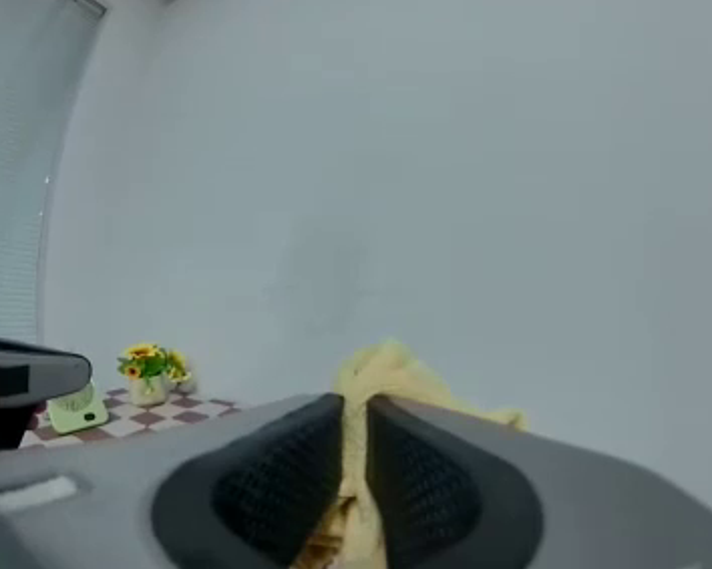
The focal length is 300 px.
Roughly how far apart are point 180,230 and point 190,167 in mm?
213

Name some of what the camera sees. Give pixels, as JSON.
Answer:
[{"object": "cloth", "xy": [387, 372]}]

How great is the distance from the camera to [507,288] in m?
0.566

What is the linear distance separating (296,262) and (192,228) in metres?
0.411

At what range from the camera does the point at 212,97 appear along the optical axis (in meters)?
0.878

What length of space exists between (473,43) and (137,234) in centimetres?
125.2

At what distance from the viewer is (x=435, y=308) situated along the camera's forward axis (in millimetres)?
616

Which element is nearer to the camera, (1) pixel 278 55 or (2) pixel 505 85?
(2) pixel 505 85

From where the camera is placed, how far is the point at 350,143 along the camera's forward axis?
688mm

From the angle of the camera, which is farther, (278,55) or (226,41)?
(226,41)

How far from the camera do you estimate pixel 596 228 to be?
503mm

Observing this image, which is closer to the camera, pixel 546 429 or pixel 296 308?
pixel 546 429

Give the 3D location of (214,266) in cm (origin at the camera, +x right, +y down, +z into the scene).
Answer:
(-41.0, -4.7, 83.2)

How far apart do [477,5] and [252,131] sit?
2.388 feet

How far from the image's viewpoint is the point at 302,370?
0.721m

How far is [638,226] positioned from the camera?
0.470m

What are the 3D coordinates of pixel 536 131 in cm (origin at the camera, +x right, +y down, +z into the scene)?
(38.6, -31.7, 54.0)

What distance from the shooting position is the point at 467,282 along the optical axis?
59.4 cm
